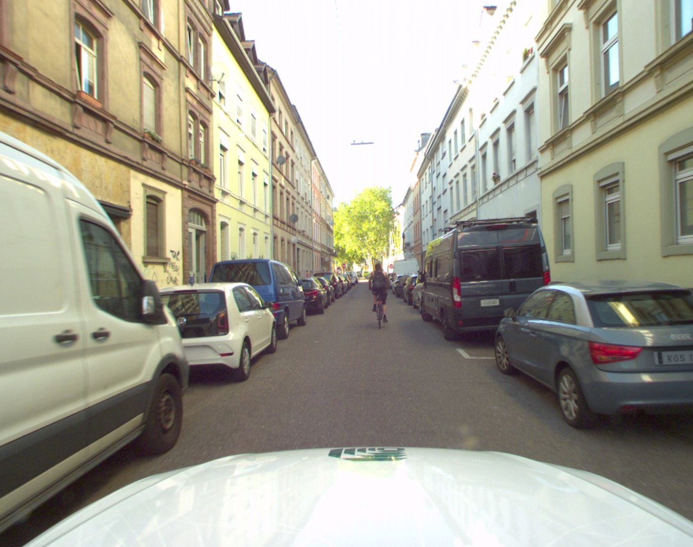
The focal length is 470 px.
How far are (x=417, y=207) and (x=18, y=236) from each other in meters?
52.6

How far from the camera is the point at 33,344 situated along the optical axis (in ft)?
8.50

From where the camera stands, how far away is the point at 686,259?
8197mm

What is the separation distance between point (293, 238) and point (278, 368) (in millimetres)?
29759

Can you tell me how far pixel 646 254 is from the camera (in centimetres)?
941

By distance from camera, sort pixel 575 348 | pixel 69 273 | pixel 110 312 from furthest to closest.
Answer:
pixel 575 348 → pixel 110 312 → pixel 69 273

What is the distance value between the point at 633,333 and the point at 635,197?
6961mm

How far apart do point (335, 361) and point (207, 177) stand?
12.4 metres

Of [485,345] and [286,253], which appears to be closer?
[485,345]

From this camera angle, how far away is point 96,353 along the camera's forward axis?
321cm

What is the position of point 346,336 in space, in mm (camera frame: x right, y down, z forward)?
(41, 1479, 11155)

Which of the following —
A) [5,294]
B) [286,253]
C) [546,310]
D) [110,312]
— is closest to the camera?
[5,294]

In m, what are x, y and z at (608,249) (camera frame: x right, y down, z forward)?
(6.34, -0.56, 11.01)

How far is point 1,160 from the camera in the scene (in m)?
2.57

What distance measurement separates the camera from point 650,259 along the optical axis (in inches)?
365

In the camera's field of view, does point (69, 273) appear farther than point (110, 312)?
No

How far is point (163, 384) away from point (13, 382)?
6.36ft

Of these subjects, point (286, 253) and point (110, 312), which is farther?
point (286, 253)

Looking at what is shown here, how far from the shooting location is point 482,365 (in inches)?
302

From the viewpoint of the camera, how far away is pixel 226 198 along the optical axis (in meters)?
20.8

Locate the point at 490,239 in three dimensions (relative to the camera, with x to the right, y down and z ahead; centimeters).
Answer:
(295, -68, 938)

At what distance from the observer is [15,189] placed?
2.63 m

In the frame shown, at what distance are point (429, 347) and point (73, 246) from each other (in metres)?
7.34
